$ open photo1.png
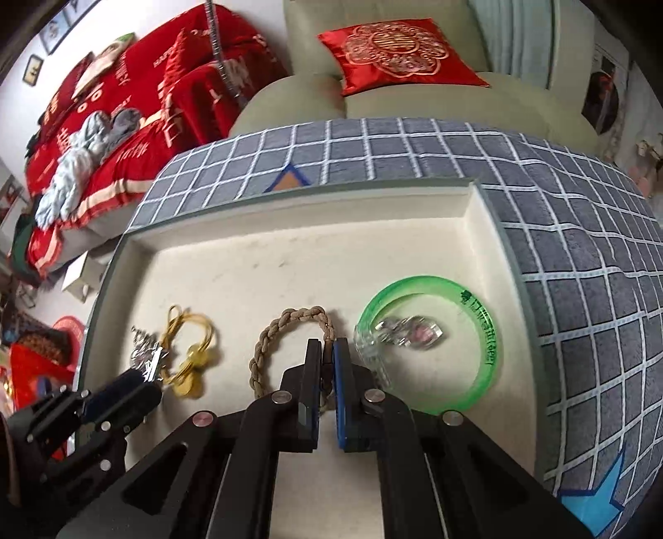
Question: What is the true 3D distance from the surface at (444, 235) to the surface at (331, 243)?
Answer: Roughly 8 centimeters.

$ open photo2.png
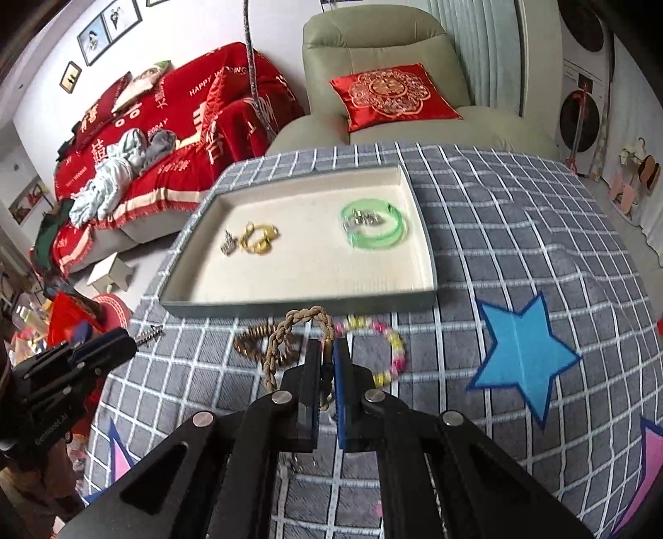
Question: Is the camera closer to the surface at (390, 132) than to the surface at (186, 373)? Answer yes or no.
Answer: no

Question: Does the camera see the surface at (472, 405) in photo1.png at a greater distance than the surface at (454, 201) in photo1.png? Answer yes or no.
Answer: no

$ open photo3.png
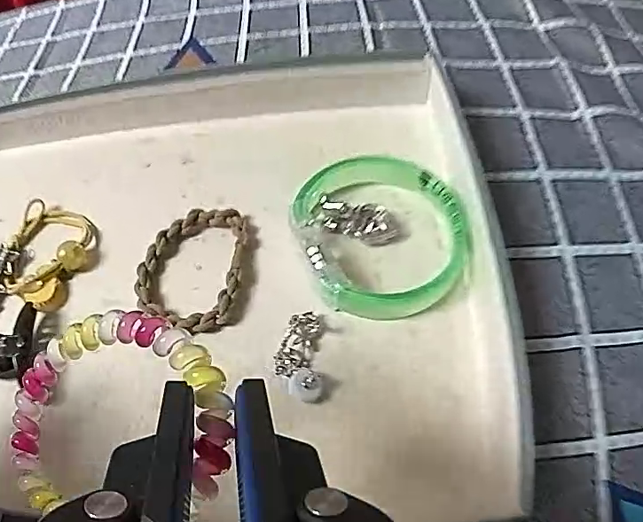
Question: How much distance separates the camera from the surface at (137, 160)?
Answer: 27 centimeters from the camera.

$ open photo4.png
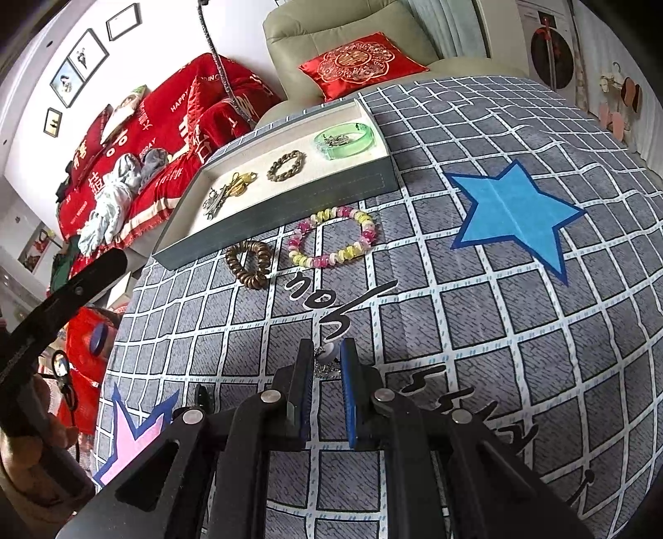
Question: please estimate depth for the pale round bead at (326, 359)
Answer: That's 14 centimeters.

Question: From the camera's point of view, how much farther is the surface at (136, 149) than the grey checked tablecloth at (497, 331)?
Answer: Just about 110 centimeters.

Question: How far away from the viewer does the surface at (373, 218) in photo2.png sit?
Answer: Maybe 29 centimeters.

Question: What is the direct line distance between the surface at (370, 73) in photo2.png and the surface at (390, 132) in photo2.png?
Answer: Close to 39 centimeters.

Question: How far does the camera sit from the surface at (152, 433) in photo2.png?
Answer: Somewhere near 19 centimeters.

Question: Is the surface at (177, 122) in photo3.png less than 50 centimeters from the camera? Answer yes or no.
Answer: yes

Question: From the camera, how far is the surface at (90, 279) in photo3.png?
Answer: Roughly 23 centimeters from the viewpoint.

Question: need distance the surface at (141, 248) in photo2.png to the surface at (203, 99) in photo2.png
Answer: 107 centimeters or so.

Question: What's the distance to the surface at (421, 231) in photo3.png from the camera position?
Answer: That's 24 centimeters.

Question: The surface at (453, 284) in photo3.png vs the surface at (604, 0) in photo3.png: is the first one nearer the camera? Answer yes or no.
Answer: yes

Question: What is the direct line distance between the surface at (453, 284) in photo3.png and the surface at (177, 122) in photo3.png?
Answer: My estimate is 16 centimeters.

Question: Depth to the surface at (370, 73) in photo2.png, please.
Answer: 76 centimeters, roughly.

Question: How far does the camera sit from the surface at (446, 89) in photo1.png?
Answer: Around 43 centimeters.

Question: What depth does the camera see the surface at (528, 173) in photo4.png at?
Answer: Looks like 16 centimeters.

